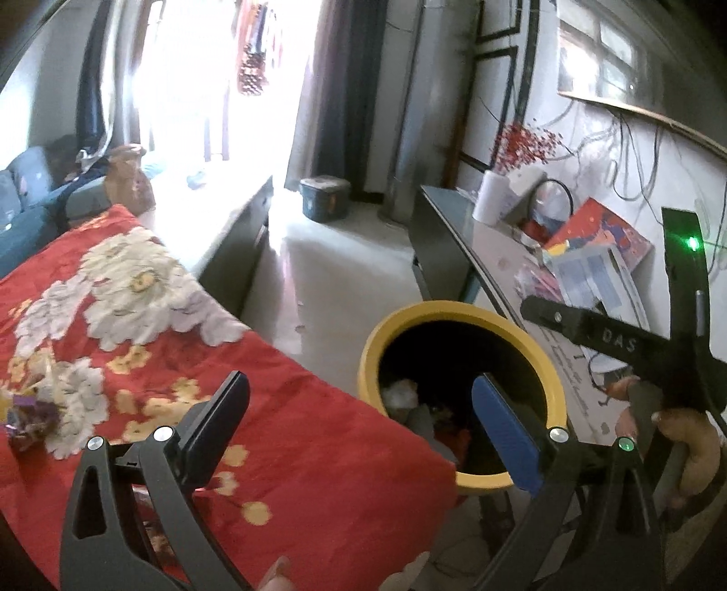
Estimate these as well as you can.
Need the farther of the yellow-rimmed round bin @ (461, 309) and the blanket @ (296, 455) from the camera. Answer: the yellow-rimmed round bin
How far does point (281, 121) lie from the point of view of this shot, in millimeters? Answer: 2184 millimeters
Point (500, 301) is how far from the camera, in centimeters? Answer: 60.4 centimeters
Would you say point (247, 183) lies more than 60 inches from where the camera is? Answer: no
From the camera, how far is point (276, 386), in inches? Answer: 7.7 inches
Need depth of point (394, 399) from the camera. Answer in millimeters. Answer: 369 millimeters
